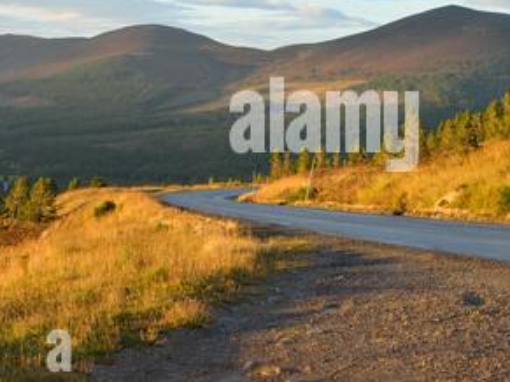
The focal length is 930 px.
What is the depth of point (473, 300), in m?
12.523
